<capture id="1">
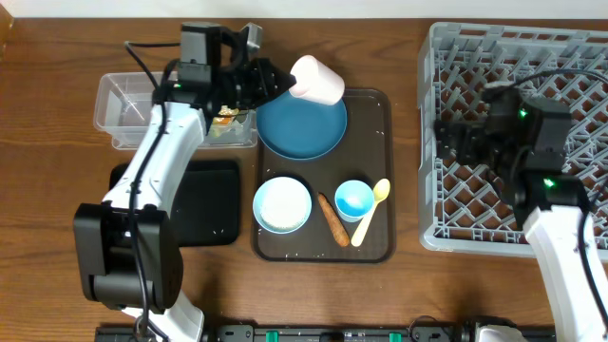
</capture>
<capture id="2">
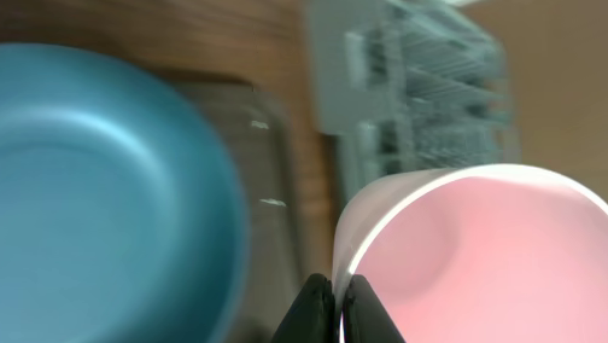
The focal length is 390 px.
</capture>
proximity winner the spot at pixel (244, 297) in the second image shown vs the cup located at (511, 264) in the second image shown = cup located at (511, 264) in the second image shown
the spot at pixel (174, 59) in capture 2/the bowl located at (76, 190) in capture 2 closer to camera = bowl located at (76, 190) in capture 2
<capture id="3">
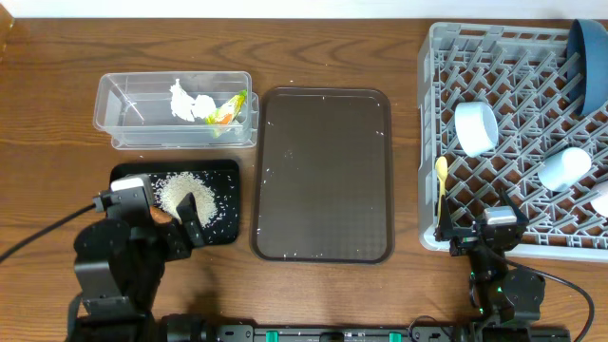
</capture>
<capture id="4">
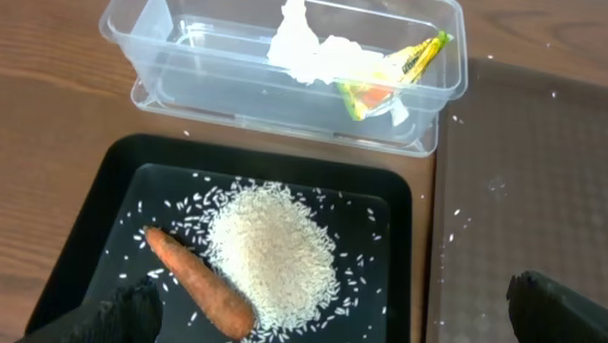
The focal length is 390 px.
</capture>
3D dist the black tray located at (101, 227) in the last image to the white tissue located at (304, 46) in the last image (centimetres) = 26.5
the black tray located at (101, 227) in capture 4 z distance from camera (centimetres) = 35.1
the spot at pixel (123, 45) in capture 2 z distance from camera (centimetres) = 28.0
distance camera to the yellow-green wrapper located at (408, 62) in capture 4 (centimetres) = 40.7
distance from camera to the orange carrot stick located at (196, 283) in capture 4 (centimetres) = 31.8
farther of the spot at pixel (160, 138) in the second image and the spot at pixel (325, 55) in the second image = spot at pixel (325, 55) in the second image
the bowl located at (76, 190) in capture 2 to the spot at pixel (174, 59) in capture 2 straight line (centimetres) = 12.2
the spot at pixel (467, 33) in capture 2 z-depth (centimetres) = 60.9
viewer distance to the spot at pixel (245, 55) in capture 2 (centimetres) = 36.7
